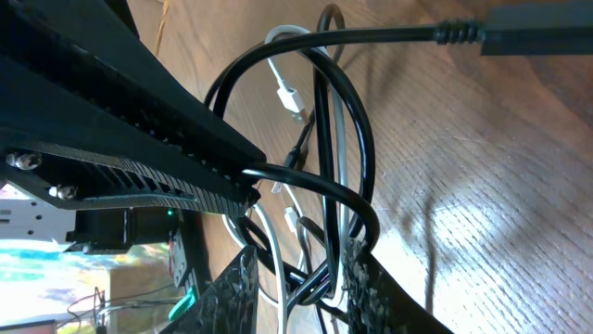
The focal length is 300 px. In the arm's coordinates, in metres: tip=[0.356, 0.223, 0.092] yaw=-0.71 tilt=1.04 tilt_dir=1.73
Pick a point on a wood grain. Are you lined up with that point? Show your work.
Wood grain: pixel (483, 119)
Spot straight below the gripper: (448, 252)
Error right in the picture ~ 0.023 m
Error up in the picture ~ 0.066 m
Picture right, in the arm's axes = (cos(yaw), sin(yaw)) = (cos(-0.71), sin(-0.71)) = (0.758, -0.652)
Picture up, in the arm's axes = (-sin(yaw), cos(yaw)) = (0.652, 0.758)
Move = error right * picture right + error up * picture up = 0.023 * (0.758, -0.652) + 0.066 * (0.652, 0.758) = (0.060, 0.035) m
Goal = tip + move = (0.356, 0.223) + (0.060, 0.035) = (0.416, 0.258) m
Distance to move = sqrt(0.060**2 + 0.035**2) = 0.069 m
Lined up (within 0.02 m)? 0.069 >= 0.02, so no
